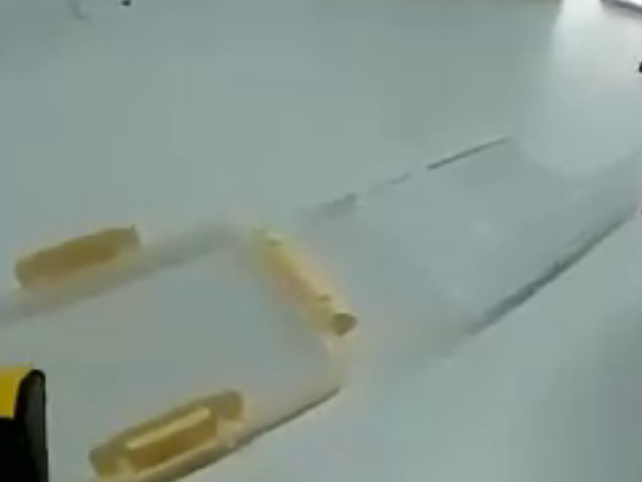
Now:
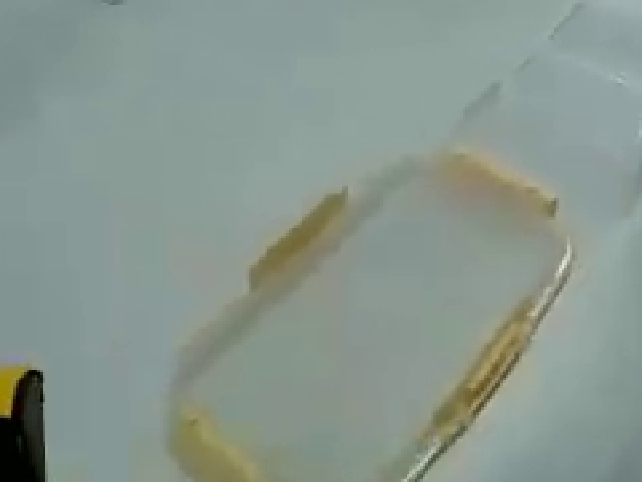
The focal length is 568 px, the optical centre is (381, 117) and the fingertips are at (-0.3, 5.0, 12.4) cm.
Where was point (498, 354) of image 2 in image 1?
[175, 432]
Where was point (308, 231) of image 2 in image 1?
[89, 254]
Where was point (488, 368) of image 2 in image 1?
[155, 438]
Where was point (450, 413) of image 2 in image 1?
[111, 465]
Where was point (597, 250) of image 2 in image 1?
[376, 382]
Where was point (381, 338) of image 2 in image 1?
[109, 375]
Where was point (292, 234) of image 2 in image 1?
[67, 247]
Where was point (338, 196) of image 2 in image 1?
[128, 232]
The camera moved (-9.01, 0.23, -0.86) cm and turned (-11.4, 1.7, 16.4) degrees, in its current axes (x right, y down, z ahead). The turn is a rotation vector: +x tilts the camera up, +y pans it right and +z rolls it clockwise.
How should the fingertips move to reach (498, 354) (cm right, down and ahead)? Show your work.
Match in image 1: (175, 432)
Lens distortion: too large to triangulate
Estimated depth ≈ 19.0 cm
Right of the camera ≈ 4.3 cm
Down from the camera ≈ 8.6 cm
From the fingertips = (right, down, depth) - fingertips = (4.3, 8.6, 19.0) - (-0.3, 5.0, 12.4) = (4.6, 3.6, 6.6) cm
Between the fingers? no
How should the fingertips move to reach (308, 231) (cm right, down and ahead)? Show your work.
Match in image 1: (89, 254)
Lens distortion: too large to triangulate
Estimated depth ≈ 24.3 cm
Right of the camera = (x - centre x) * depth / focal length = (308 - 381) * 24.3 / 568 = -3.1 cm
Down from the camera = (y - centre y) * depth / focal length = (231 - 117) * 24.3 / 568 = 4.9 cm
From the fingertips = (right, down, depth) - fingertips = (-3.1, 4.9, 24.3) - (-0.3, 5.0, 12.4) = (-2.8, -0.1, 11.9) cm
Between the fingers? no
